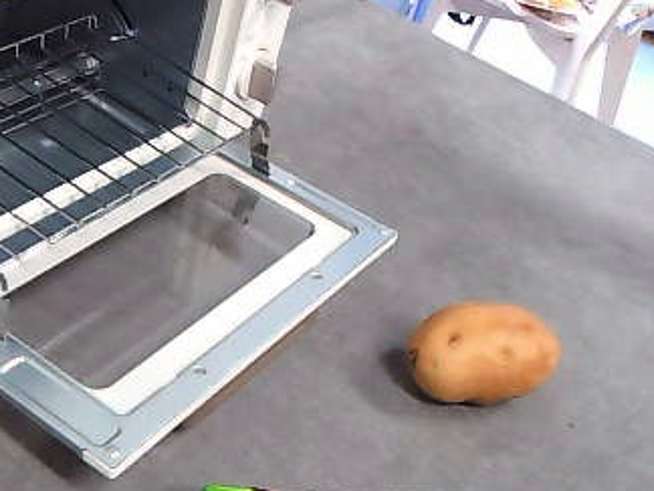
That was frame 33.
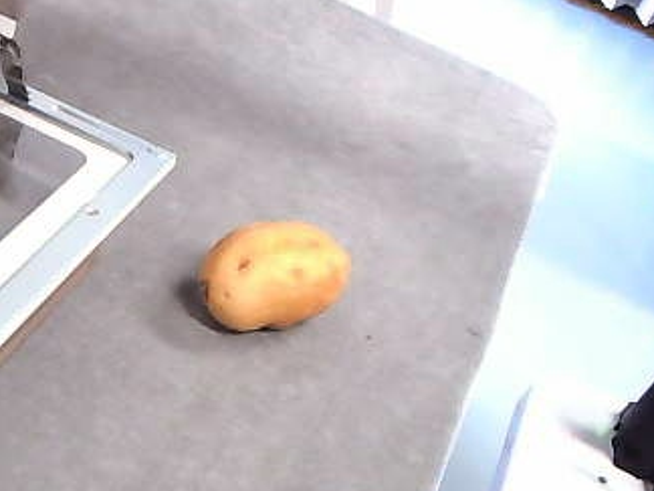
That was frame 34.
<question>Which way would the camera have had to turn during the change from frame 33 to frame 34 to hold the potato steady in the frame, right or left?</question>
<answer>left</answer>
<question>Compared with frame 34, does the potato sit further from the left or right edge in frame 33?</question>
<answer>left</answer>
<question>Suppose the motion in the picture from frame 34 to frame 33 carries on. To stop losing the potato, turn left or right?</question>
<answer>right</answer>
